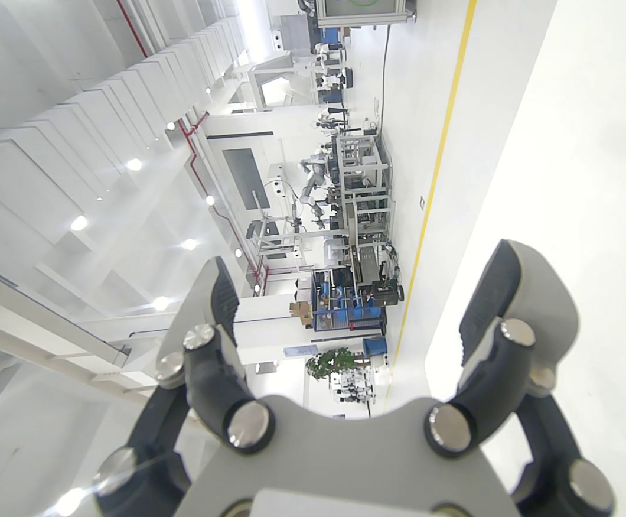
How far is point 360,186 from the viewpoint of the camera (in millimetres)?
4105

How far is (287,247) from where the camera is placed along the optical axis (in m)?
5.094

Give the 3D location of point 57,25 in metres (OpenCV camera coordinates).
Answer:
(-2.970, -2.775, 3.369)

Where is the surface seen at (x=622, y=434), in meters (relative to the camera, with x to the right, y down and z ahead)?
(0.263, 0.150, 0.196)

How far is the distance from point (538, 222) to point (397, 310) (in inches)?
176.57

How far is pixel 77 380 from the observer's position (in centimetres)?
475.4

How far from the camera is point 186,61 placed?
4.514m

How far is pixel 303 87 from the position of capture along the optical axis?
19.029ft

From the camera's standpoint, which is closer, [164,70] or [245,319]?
[164,70]

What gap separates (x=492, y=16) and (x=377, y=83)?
300.8cm

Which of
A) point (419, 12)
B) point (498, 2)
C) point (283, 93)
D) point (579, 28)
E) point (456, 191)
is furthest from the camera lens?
point (283, 93)

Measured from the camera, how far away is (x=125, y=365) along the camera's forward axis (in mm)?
5101

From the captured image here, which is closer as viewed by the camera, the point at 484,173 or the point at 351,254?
the point at 484,173

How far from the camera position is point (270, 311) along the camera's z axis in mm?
6301

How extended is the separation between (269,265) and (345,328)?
2.528 m

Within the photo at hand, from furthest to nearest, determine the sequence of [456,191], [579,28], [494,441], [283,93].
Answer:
1. [283,93]
2. [456,191]
3. [494,441]
4. [579,28]

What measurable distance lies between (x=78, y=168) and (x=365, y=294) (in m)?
4.175

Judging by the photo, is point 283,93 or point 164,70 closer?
point 164,70

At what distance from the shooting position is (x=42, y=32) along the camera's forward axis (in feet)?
10.691

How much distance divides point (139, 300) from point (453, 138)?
550.8cm

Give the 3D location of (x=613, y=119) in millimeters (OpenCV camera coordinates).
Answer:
(235, -109, 165)

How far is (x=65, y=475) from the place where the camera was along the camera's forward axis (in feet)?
14.519

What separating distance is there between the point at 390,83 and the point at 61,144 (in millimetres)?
3905
